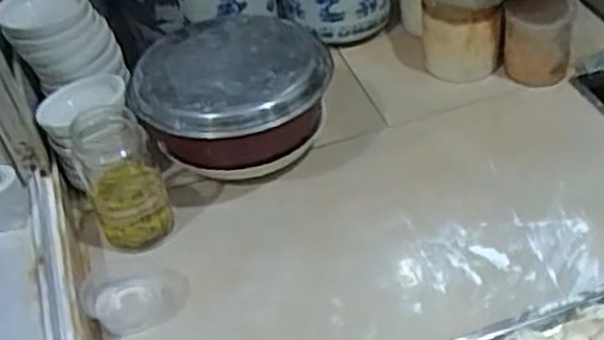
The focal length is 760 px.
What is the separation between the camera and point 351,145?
0.883m

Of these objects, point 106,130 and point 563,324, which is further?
point 106,130

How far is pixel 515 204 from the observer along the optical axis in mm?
773

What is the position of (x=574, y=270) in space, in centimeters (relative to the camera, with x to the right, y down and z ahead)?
(25.9, 9.6, 69.6)

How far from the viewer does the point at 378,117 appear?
91.8 cm

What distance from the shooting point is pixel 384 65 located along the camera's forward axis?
0.999 m

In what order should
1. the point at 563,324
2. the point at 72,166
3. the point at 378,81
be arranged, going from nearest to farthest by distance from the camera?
the point at 563,324 < the point at 72,166 < the point at 378,81

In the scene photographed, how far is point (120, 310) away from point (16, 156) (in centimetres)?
18.3

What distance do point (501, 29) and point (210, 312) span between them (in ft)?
1.550

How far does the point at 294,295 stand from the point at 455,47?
1.263 feet

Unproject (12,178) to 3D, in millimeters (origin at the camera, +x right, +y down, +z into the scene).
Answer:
(-264, 9, 769)

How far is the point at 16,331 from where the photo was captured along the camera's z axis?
67.0 cm

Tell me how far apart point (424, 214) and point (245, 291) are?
0.193m

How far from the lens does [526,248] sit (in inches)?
28.70

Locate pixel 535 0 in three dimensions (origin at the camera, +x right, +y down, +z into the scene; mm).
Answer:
(271, -198, 865)

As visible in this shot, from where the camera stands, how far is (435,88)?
0.955 meters

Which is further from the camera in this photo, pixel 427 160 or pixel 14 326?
pixel 427 160

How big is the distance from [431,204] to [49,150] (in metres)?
0.386

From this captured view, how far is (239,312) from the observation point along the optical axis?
716 mm

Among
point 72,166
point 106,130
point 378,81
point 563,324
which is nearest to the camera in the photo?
point 563,324

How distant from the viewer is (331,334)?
2.233 ft

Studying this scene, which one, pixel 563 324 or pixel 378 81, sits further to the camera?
pixel 378 81

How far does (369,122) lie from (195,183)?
21.4 cm
